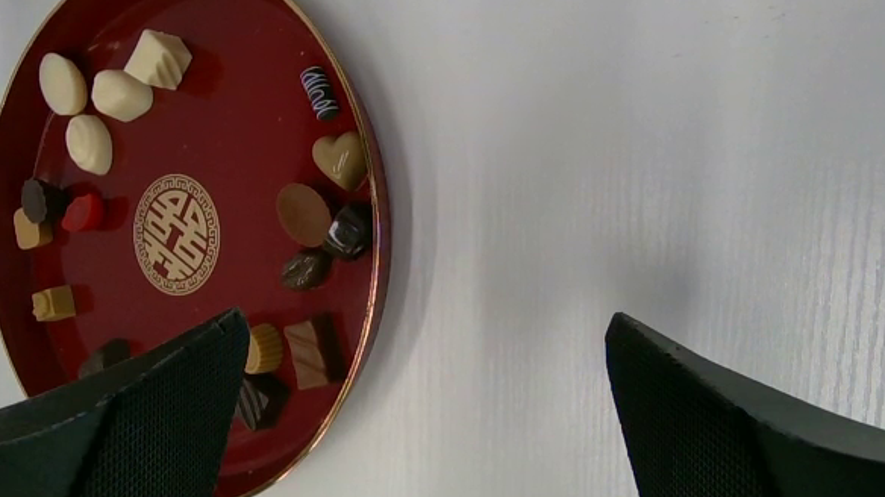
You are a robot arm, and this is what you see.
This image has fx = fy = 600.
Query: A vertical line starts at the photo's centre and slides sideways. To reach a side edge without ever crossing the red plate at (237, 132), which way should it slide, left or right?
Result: right
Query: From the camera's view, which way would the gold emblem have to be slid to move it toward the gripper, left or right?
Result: right
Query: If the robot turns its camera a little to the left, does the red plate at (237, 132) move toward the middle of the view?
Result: yes
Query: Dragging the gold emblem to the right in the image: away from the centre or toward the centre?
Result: toward the centre
